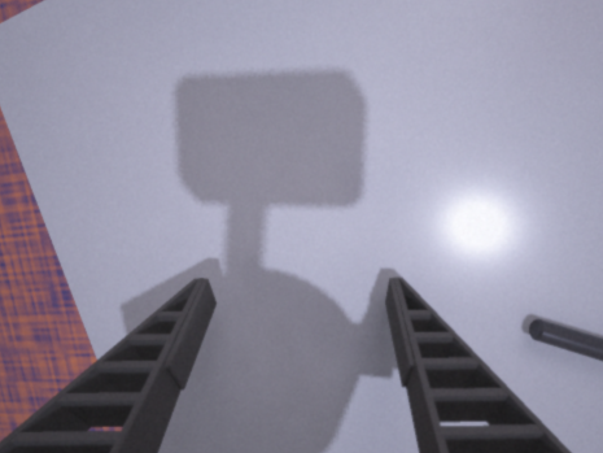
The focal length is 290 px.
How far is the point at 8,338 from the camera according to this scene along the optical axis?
15.8 cm

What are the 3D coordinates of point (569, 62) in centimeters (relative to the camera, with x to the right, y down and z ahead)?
(8.3, -5.0, 8.1)

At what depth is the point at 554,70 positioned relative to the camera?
8.2 centimetres

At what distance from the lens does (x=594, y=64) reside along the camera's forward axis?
0.260 ft

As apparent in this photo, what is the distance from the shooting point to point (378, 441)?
11.3 cm

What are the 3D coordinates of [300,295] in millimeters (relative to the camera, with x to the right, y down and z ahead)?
(0, 27, 114)

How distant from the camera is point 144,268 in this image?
0.430 feet

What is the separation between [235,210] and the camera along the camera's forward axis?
117 millimetres

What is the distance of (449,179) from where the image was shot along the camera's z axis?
0.309ft

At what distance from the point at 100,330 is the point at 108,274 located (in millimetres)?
27

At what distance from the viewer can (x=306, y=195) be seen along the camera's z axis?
108 millimetres

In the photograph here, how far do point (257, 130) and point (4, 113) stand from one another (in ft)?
0.37

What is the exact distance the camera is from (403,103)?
0.10 metres

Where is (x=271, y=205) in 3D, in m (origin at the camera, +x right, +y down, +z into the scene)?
(-0.010, -0.008, 0.112)
